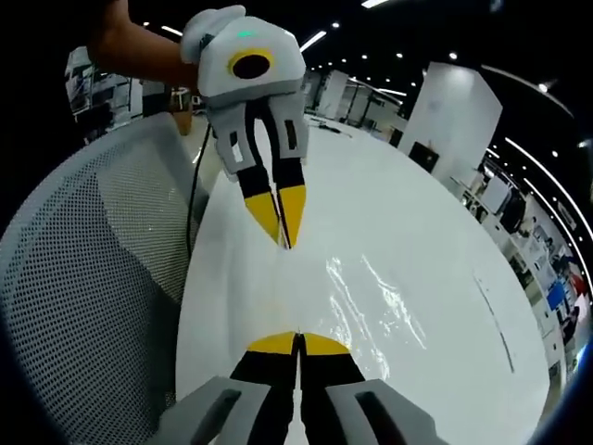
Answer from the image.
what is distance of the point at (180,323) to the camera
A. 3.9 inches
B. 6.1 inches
B
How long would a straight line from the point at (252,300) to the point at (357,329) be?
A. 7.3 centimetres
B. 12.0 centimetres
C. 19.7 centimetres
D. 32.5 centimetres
B
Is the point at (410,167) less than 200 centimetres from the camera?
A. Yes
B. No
A
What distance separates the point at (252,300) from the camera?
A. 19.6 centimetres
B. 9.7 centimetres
A
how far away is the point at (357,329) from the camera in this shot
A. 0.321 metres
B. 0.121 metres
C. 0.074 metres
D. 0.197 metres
D
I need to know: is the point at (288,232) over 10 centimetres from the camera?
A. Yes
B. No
A
